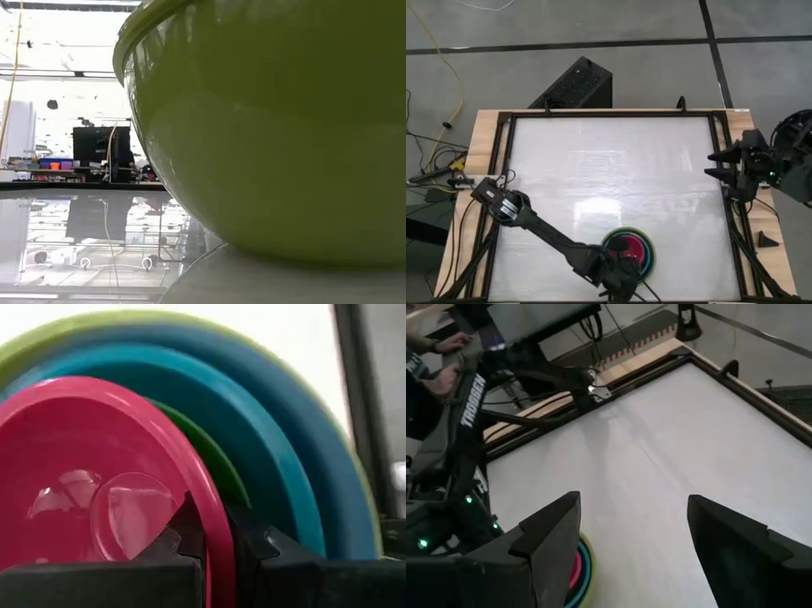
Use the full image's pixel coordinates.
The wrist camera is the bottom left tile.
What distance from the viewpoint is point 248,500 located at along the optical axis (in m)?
0.113

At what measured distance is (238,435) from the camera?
4.39 inches

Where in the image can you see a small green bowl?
[212,465]

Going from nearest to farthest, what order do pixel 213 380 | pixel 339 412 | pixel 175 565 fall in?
1. pixel 175 565
2. pixel 213 380
3. pixel 339 412

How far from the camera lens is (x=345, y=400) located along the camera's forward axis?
0.198 metres

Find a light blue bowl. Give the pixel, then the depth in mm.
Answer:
[341, 484], 115 mm

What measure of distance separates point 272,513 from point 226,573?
0.132 feet

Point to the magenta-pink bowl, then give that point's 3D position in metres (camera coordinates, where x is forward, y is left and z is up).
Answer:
(66,474), at (0.128, 0.065, -0.009)

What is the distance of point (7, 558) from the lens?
11.4cm

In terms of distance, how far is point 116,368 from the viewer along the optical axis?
0.380 ft

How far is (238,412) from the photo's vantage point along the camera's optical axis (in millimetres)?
109

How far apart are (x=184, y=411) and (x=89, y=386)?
4.1cm

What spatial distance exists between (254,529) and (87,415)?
3.05 inches

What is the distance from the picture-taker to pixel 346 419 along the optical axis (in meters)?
0.194

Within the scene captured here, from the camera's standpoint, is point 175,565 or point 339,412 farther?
point 339,412

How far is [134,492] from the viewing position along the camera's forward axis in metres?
0.132

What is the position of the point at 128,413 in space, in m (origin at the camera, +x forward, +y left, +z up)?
(0.088, 0.024, 0.014)

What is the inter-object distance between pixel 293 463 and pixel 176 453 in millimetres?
50

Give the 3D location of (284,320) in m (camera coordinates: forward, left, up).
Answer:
(0.215, -0.063, 0.105)

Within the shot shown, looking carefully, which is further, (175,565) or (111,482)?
(111,482)

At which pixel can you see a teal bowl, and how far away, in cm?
(252, 444), 10.9 cm
